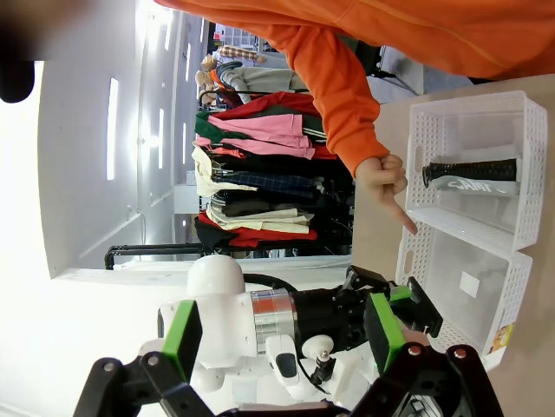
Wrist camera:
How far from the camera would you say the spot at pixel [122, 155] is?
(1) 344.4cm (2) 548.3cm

(1)

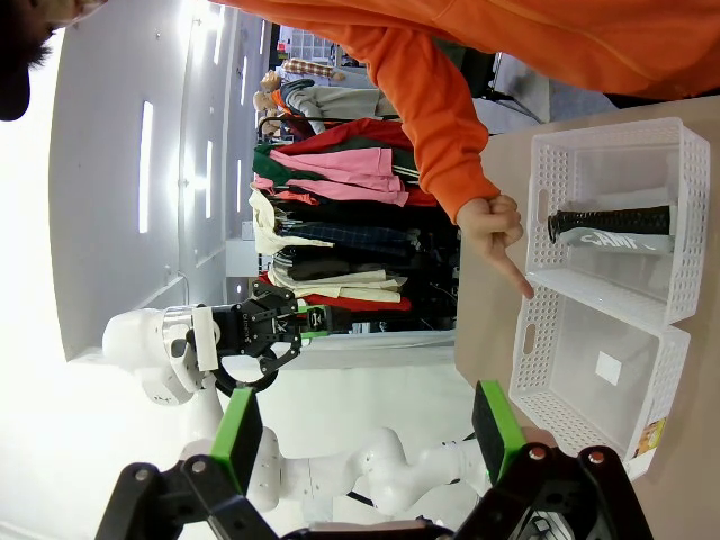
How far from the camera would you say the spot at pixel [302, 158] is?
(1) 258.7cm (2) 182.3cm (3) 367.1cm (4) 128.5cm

(2)

